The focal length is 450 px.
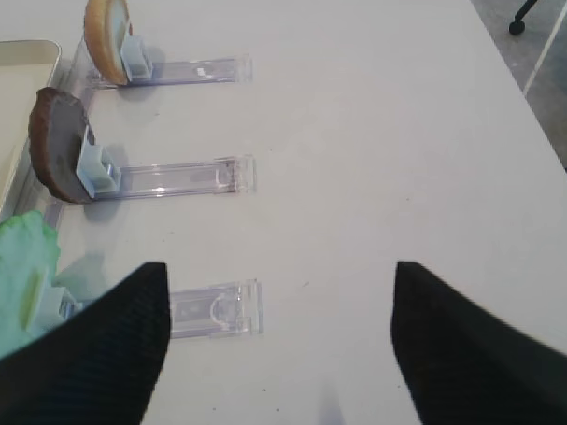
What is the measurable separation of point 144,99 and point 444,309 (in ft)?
1.436

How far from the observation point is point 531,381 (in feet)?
0.218

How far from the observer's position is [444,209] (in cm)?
38.0

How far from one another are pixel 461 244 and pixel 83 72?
0.421m

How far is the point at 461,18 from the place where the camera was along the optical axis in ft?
1.750

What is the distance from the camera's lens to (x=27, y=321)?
0.287 m

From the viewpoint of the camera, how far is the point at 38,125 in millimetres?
320

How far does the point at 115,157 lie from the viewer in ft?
1.393

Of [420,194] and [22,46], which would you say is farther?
[22,46]

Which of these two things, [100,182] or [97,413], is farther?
[100,182]

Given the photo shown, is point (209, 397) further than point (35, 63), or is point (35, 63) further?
point (35, 63)

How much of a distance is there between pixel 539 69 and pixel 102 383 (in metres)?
2.035

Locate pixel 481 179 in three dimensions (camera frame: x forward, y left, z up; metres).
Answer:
(0.396, -0.171, 0.028)

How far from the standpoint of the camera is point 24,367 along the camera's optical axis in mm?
71

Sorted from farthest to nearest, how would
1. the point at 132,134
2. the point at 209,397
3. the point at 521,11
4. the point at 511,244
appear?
the point at 521,11
the point at 132,134
the point at 511,244
the point at 209,397

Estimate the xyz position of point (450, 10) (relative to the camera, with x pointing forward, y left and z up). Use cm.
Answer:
(54.3, -20.0, 24.2)

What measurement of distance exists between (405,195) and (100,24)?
1.013 feet

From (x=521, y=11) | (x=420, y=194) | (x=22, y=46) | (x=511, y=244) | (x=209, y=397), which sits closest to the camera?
(x=209, y=397)

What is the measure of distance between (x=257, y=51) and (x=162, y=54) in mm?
108

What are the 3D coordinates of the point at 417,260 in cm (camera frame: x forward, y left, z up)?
(35.4, -10.3, -3.7)

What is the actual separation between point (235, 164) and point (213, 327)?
153 mm

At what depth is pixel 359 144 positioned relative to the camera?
0.425 m

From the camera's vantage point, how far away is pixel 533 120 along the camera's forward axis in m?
0.434
